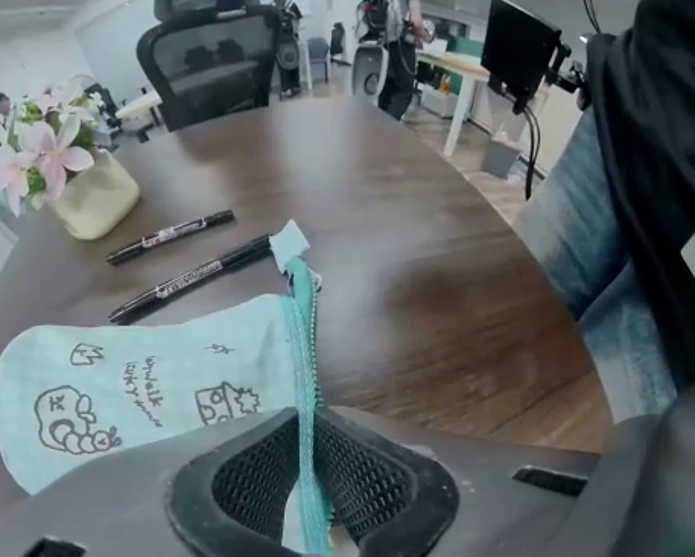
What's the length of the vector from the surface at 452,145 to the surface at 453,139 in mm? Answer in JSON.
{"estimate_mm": 56}
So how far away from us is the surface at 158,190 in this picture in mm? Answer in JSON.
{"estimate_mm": 239}
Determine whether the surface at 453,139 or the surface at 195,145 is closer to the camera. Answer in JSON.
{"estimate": "surface at 195,145"}
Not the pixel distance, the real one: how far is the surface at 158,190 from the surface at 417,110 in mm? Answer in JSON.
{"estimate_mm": 3263}
